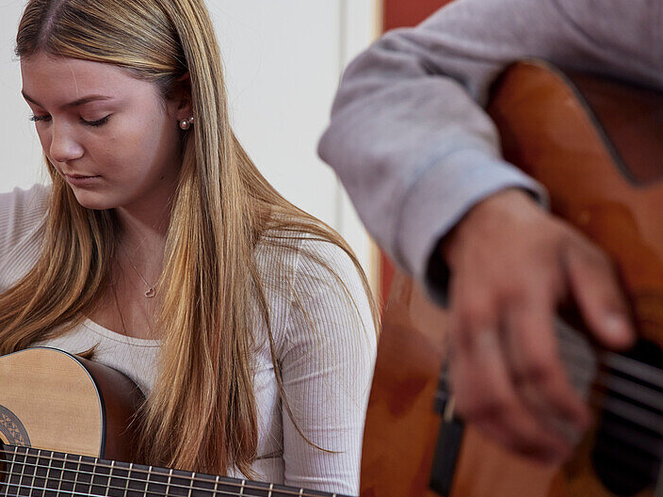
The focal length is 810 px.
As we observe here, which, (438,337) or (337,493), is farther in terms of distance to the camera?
(337,493)

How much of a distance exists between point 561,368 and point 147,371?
0.82 metres

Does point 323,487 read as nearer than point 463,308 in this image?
No

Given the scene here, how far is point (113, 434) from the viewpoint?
1.06 metres

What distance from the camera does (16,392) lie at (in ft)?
3.59

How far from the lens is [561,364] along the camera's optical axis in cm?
45

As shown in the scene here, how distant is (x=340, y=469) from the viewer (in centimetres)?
110

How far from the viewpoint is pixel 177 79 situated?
121 cm

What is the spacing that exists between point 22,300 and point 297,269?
0.44 m

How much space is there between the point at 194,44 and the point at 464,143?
77cm

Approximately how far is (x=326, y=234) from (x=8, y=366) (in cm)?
50

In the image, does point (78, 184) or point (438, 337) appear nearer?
point (438, 337)

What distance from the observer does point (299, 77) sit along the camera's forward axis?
2.18 metres

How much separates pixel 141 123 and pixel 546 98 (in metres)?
0.73

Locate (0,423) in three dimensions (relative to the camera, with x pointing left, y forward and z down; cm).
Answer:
(45, 108, 24)

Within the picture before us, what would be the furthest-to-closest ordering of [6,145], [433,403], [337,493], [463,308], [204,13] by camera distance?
1. [6,145]
2. [204,13]
3. [337,493]
4. [433,403]
5. [463,308]

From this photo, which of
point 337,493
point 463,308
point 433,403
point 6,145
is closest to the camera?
point 463,308

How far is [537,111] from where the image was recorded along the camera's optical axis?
1.87 feet

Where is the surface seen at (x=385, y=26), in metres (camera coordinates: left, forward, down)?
(-0.14, 2.16, -0.58)

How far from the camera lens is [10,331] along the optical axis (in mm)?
1209

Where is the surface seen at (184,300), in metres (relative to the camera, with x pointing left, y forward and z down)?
(0.21, 1.14, 0.07)

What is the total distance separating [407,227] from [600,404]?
159mm

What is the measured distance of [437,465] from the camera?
0.59 meters
